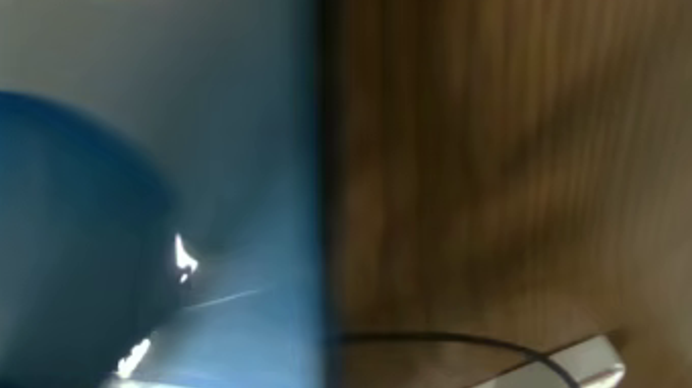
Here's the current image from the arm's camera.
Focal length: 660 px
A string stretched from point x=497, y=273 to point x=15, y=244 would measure 31 cm.
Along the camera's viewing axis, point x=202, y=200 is 8 cm out.
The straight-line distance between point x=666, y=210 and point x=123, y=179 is 36 cm.
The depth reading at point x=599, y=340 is 49 cm.
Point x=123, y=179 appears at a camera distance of 7 cm.
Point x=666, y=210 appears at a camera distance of 37 cm.
